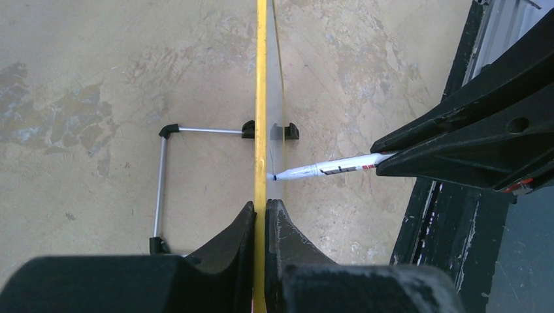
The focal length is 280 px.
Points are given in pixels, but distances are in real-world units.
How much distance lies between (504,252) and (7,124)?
0.65 meters

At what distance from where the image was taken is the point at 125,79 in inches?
13.75

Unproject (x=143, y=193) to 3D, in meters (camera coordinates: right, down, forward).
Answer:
(-0.160, 0.041, 0.323)

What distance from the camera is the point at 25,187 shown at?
30.0 centimetres

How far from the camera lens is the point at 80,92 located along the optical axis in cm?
33.4

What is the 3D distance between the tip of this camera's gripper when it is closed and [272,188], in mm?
22

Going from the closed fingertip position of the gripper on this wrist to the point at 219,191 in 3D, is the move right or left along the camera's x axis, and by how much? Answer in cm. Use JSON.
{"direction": "left", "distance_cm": 6.8}

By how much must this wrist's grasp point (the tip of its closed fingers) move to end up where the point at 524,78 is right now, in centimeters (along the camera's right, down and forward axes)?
(14.0, -6.8, 0.3)

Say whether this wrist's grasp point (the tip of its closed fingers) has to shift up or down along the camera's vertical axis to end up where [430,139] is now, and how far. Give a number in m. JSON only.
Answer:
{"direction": "up", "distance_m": 0.036}

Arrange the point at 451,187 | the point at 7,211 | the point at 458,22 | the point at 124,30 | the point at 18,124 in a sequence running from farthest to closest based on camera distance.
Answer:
the point at 458,22
the point at 451,187
the point at 124,30
the point at 18,124
the point at 7,211

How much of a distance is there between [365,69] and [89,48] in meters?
0.38

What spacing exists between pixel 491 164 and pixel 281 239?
0.16 meters

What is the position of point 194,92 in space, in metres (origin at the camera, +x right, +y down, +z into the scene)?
(-0.113, -0.087, 0.364)

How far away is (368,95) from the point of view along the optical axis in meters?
0.42

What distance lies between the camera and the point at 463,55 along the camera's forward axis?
48.1 centimetres

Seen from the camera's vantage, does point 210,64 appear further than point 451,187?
No

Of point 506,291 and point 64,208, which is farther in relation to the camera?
point 506,291

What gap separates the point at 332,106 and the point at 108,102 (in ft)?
0.95

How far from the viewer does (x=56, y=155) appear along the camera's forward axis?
31.3 cm

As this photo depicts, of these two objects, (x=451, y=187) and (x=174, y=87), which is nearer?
(x=174, y=87)

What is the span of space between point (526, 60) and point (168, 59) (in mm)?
363

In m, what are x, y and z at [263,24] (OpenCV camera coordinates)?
(-0.010, -0.074, 0.154)

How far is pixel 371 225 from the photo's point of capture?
374mm

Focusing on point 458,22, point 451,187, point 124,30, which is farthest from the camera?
point 458,22

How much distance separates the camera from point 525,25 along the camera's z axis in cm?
52.2

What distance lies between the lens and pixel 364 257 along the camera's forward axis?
1.187 ft

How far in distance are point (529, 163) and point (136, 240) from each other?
35.2 cm
